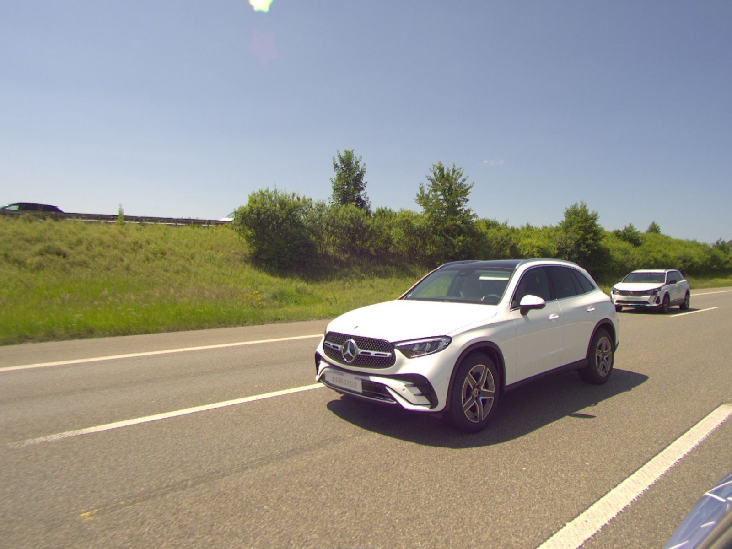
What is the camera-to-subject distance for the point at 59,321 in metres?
10.5

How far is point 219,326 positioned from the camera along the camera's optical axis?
12.3 metres

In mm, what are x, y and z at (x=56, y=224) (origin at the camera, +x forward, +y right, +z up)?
(20844, -14468, 2260)

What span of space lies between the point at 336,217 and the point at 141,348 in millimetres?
18629

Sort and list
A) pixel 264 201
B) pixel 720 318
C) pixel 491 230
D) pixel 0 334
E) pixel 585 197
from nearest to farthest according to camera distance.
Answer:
pixel 0 334, pixel 720 318, pixel 264 201, pixel 491 230, pixel 585 197

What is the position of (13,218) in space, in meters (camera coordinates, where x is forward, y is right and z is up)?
(20.48, -16.22, 2.49)

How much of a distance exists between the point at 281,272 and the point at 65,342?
14.6 m

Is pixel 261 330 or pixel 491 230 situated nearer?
pixel 261 330

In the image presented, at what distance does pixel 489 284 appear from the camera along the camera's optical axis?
21.4 feet

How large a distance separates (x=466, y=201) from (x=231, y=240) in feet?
60.7

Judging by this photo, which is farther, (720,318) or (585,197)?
(585,197)

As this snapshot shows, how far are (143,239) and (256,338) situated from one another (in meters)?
14.6

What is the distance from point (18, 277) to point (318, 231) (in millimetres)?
14297

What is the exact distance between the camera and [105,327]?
1078 centimetres

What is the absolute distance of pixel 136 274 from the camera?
60.0 feet

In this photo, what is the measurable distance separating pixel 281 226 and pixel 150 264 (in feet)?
22.4

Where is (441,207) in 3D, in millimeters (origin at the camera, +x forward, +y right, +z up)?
(33962, 5629, 4795)

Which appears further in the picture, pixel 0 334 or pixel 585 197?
pixel 585 197

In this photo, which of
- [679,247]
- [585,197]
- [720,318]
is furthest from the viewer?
[679,247]

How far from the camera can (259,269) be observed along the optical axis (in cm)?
2330

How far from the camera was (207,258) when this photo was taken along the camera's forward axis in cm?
2261

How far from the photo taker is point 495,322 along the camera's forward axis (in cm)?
452

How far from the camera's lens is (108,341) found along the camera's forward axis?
9.47 m
